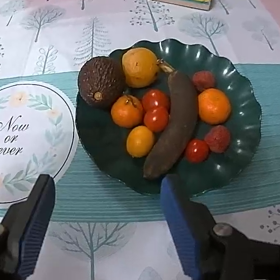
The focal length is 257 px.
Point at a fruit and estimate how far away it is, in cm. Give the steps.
Location: (158, 110)
Edges: (149, 129), (163, 107)
Size in the image = √((163 − 149)² + (129 − 107)²) = 26 px
Physical size ≈ 3.0 cm
Distance from the camera = focal length × physical size ÷ size in the image = 257 × 3.0 ÷ 26 = 29.7 cm
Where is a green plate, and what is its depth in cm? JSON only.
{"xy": [244, 155], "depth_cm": 26.2}
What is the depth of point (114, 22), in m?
0.460
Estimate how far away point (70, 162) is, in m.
0.310
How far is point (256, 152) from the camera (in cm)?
28.5
